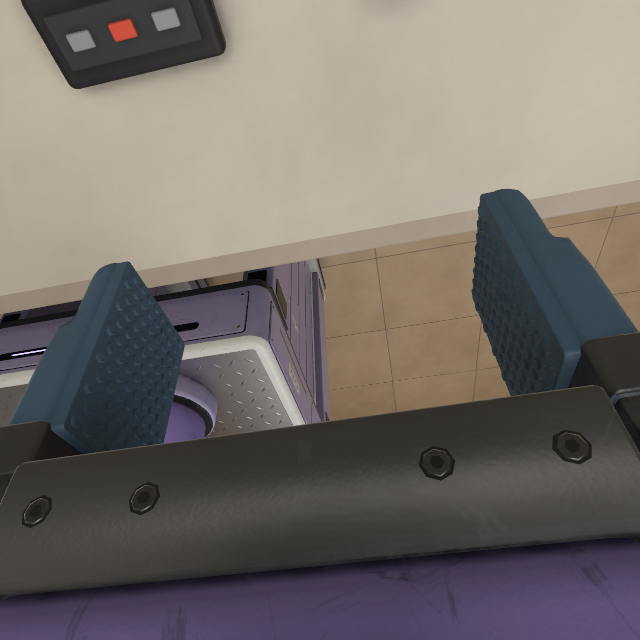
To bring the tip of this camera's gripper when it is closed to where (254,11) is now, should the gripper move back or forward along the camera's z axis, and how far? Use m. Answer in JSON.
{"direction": "forward", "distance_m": 0.273}

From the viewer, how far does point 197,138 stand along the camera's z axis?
0.489m

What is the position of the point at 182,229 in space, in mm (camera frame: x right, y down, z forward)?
(-180, -119, 578)

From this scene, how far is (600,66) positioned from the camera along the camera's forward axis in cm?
44.8

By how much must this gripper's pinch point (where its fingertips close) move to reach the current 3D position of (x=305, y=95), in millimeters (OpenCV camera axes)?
(-12, -222, 328)

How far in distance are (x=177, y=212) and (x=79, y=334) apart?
49.1 centimetres

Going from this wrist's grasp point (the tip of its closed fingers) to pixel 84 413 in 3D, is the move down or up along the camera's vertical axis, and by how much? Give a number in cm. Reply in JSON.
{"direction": "down", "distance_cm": 3.2}

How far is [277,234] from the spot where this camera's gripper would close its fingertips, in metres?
0.472

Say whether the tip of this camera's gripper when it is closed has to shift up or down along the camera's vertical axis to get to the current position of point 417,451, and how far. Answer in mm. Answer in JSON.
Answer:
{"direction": "down", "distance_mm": 31}

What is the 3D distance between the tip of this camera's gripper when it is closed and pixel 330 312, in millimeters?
1878

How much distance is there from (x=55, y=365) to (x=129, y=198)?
50.2 cm

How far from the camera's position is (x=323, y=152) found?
0.506 m

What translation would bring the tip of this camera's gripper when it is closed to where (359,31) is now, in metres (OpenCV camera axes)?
(0.040, -0.261, 0.287)

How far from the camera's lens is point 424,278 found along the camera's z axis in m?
1.871

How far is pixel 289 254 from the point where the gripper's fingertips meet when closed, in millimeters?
492

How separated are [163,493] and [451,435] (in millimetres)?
43

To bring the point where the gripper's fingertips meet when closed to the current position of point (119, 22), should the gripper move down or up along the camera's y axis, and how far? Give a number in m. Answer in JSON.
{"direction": "up", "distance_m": 0.244}

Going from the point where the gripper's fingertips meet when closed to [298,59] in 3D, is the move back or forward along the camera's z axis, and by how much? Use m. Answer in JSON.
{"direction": "forward", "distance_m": 0.303}

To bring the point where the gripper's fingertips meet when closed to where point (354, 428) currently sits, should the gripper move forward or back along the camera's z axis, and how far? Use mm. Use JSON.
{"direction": "back", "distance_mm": 64}

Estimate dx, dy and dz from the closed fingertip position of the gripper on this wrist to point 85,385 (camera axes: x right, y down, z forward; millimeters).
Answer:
(-48, 26, -35)
